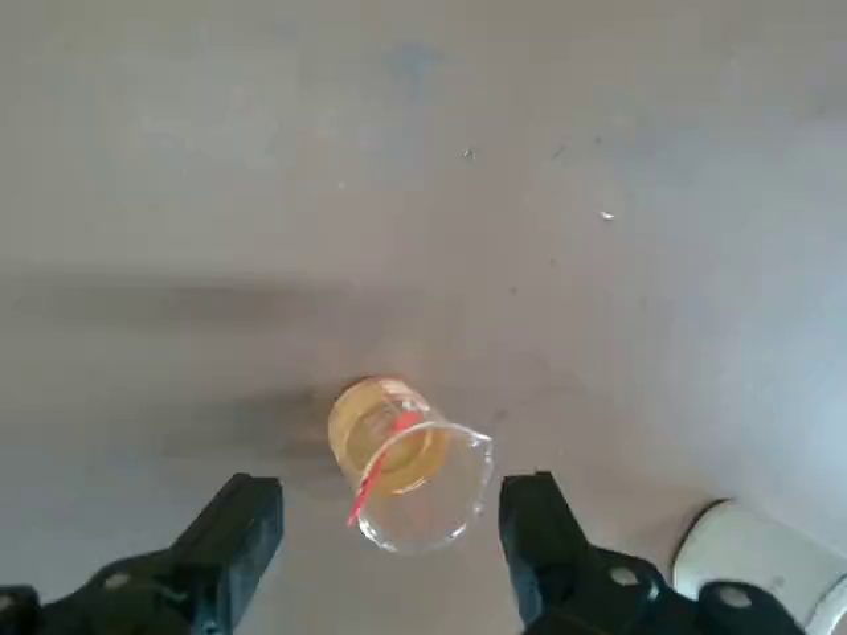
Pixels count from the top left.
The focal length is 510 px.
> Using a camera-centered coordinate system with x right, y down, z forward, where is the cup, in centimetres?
-1.1, 9.5, 33.1
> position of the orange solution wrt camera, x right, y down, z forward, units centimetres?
-2.7, 6.1, 28.5
